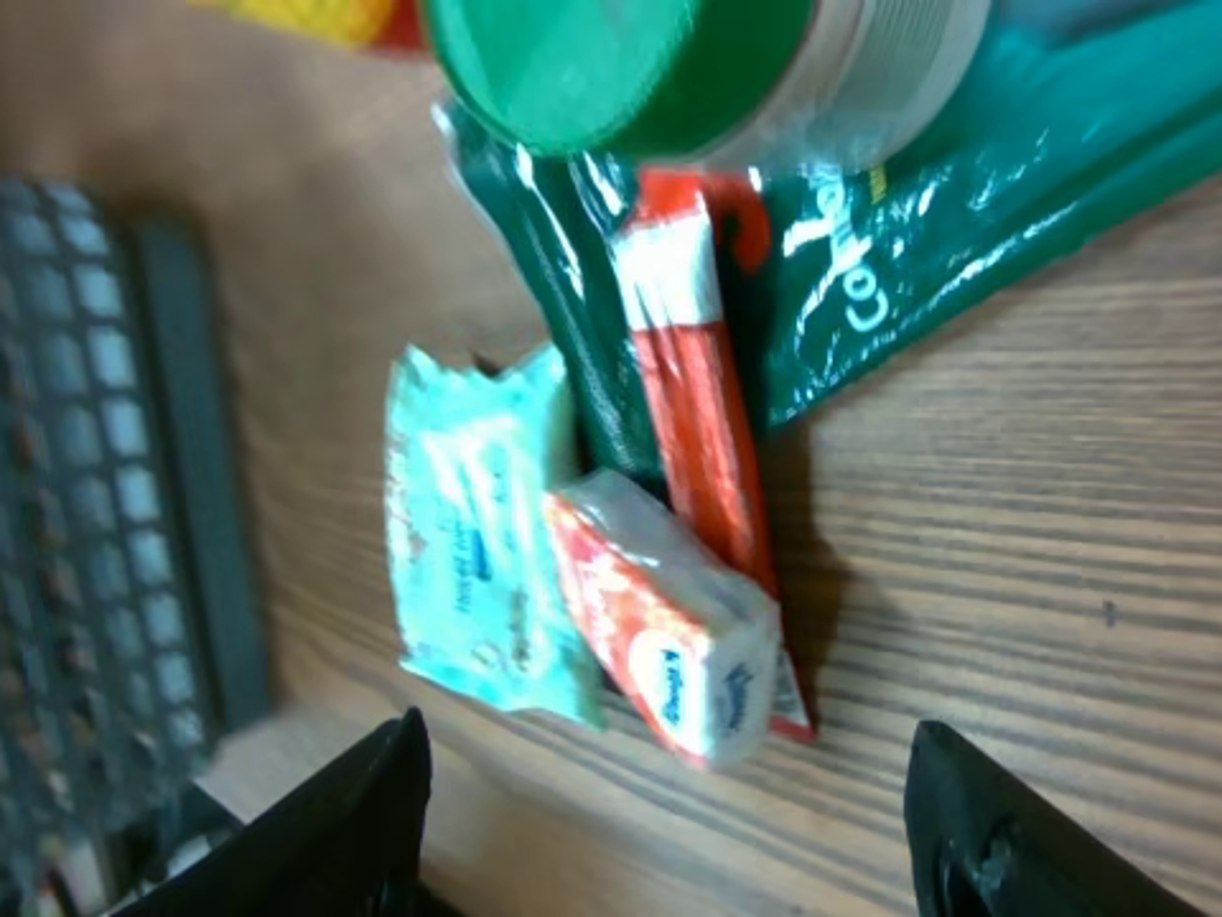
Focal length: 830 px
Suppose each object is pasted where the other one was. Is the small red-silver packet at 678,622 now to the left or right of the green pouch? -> Right
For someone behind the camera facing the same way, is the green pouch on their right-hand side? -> Yes
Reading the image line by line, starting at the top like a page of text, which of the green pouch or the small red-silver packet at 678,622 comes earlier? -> The green pouch
